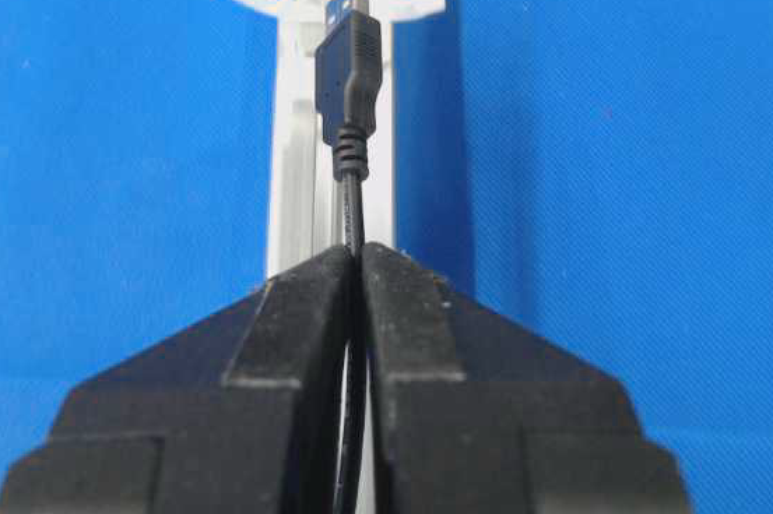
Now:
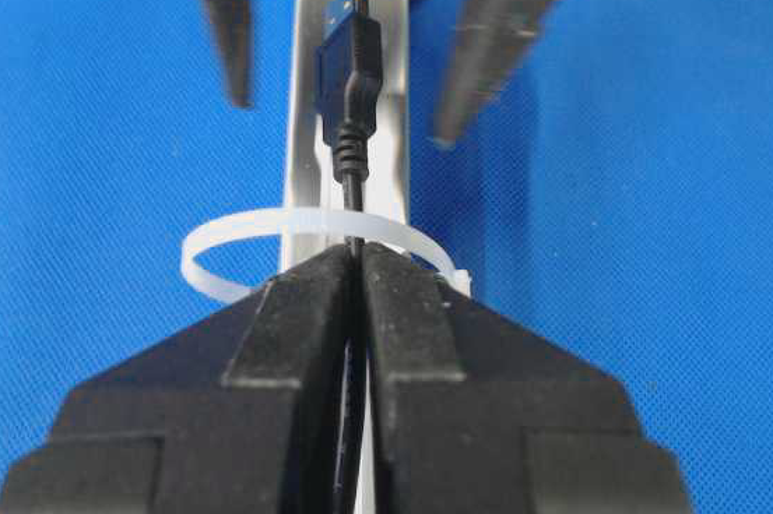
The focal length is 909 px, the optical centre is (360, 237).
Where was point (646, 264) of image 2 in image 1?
[606, 18]
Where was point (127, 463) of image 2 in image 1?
on the gripper
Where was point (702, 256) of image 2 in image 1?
[655, 11]
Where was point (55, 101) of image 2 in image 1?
out of view
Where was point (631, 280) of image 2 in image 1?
[592, 30]
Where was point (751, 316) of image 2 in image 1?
[697, 59]
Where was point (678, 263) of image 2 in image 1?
[634, 17]
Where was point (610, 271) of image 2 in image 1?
[573, 24]
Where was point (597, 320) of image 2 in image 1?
[561, 62]
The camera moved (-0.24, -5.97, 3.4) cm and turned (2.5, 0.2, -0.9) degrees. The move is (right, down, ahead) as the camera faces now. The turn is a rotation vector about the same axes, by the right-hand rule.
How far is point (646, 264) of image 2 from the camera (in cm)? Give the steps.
Same point in image 1: (606, 18)
Lens distortion: small
With the camera's turn undone = (606, 18) rotated by (-2.5, -0.2, 0.9) degrees = (603, 64)
Shift in y = 64 − 264 = -200 px
Pixels from centre = 64 − 237 = -173 px
Depth = (focal length × move down − pixels from centre × move ahead) / shift = (909 × (-5.97) − (-173) × 3.4) / (-200) = (-5426.73 − (-588.2)) / (-200) = -4838.53 / (-200) = 24.2 cm
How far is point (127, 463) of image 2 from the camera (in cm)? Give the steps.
Same point in image 1: it moves with the camera, so can't triangulate
Estimated depth ≈ 7.1 cm
